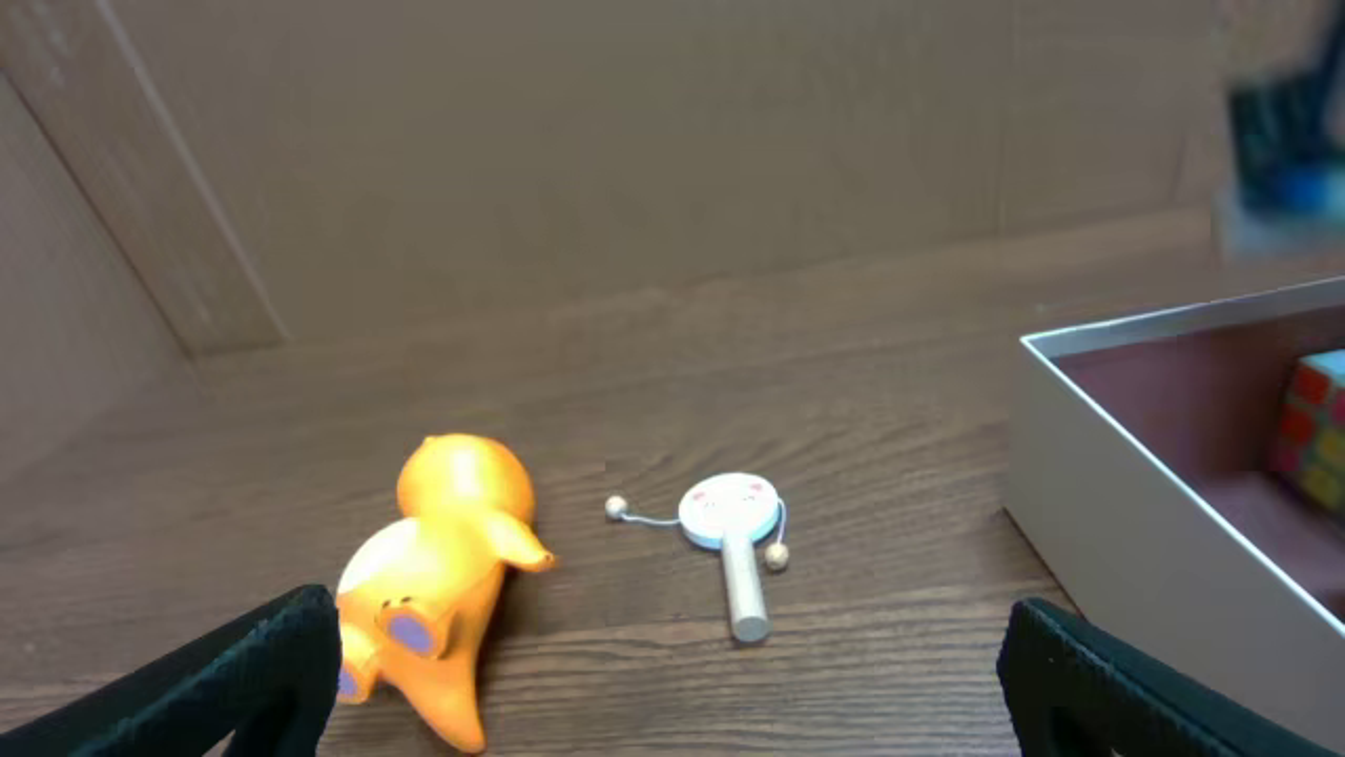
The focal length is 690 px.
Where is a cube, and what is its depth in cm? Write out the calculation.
Location: (1310, 432)
Opposite edges: (1307, 356), (1307, 497)
Apparent size = 497 - 356 = 141 px
Real size ≈ 6.2 cm
Distance = focal length * real size / apparent size = 690 * 6.2 / 141 = 30.3 cm
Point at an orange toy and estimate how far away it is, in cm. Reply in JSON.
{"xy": [423, 577], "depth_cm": 24.7}
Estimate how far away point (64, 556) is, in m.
0.423
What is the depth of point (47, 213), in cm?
55.4
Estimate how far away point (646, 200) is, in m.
0.570
